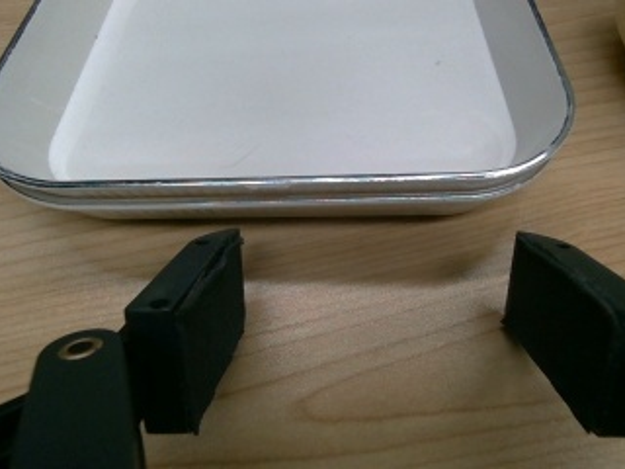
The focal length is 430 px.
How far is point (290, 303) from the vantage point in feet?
0.35

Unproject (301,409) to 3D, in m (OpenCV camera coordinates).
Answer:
(-0.002, 0.039, 0.094)

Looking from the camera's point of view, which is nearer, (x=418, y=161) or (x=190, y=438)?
(x=190, y=438)

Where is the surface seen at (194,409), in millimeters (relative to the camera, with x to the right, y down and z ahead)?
(-19, 28, 68)

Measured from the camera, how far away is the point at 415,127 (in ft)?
0.42

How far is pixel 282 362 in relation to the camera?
0.10 meters

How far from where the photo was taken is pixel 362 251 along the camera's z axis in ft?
0.37

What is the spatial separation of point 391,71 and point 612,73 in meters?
0.08

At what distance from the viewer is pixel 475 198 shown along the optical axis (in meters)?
0.10

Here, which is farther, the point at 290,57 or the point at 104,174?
the point at 290,57

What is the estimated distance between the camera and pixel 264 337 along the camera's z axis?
0.10 metres

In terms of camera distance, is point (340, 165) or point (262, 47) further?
point (262, 47)

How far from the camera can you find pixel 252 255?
0.12m

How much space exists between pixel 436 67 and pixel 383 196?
72 mm

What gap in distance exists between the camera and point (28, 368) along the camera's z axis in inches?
4.00

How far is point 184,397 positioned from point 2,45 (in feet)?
0.55

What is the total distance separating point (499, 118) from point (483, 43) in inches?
1.43

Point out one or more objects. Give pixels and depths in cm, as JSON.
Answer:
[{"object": "white tray", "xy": [274, 88], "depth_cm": 14.1}]
